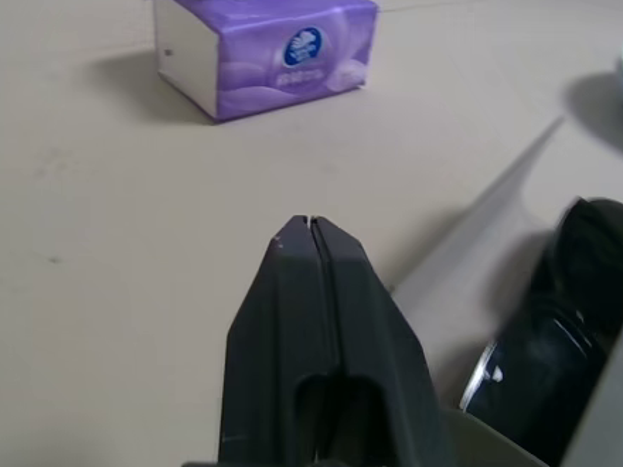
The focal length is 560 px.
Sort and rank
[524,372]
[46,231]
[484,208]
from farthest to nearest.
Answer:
[484,208] → [46,231] → [524,372]

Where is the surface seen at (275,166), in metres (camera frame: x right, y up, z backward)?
(-0.021, 0.038, -0.313)

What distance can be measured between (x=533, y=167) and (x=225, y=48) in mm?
191

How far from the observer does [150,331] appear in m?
0.217

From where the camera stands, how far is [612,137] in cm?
37.4

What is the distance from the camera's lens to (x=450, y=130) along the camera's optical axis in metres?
0.362

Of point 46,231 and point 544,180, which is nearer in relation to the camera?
point 46,231

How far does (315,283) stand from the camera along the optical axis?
3.71 inches

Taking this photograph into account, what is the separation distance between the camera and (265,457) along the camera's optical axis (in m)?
0.069

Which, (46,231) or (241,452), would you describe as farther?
(46,231)

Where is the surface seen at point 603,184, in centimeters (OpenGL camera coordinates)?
(16.6, 2.8, -33.1)

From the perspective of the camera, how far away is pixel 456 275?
260 mm

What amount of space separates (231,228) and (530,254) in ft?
0.472

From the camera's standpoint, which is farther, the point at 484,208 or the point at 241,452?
the point at 484,208

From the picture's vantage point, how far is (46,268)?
0.772 ft

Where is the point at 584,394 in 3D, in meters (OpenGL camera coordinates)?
(0.087, -0.052, -0.189)

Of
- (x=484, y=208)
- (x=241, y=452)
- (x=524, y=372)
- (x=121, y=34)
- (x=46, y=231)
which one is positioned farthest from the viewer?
(x=121, y=34)

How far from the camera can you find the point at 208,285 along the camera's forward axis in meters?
0.239

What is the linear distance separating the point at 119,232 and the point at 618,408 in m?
0.207

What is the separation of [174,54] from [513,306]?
25.3 cm

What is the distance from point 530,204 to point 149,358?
214 millimetres

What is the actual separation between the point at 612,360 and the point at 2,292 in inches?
9.12

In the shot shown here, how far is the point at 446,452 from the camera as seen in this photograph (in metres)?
0.074
